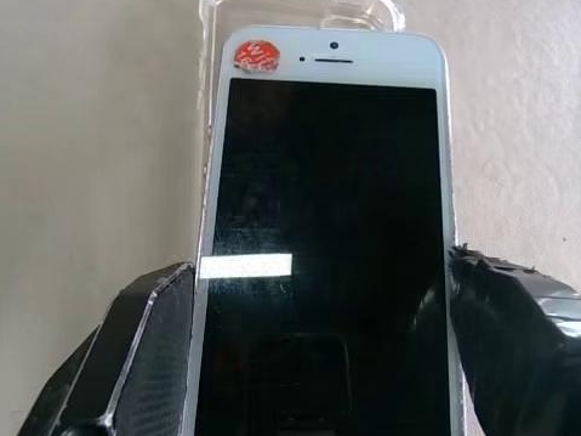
Compare the depth of the spot at column 502, row 109 and the white smartphone at column 328, row 296; which is closer to the camera? Answer in a sentence. Answer: Of the spot at column 502, row 109 and the white smartphone at column 328, row 296, the shallower in depth is the white smartphone at column 328, row 296.
Compare the depth of the spot at column 343, row 111 and the spot at column 524, row 226; which is closer to the camera? Answer in a sentence. Answer: Of the spot at column 343, row 111 and the spot at column 524, row 226, the shallower in depth is the spot at column 343, row 111.
Compare the depth of the spot at column 455, row 296 and the spot at column 381, row 66; which is closer to the camera? Answer in a sentence. Answer: Of the spot at column 455, row 296 and the spot at column 381, row 66, the shallower in depth is the spot at column 455, row 296.
Compare the depth of the spot at column 83, row 181 and the spot at column 574, row 191; which is closer to the camera? Answer in a sentence. Answer: Of the spot at column 83, row 181 and the spot at column 574, row 191, the shallower in depth is the spot at column 83, row 181.
Distance between the spot at column 381, row 66 and the white smartphone at column 328, row 296 please
I need it in inches. Answer in a sentence. Answer: The Euclidean distance from the spot at column 381, row 66 to the white smartphone at column 328, row 296 measures 2.4 inches.
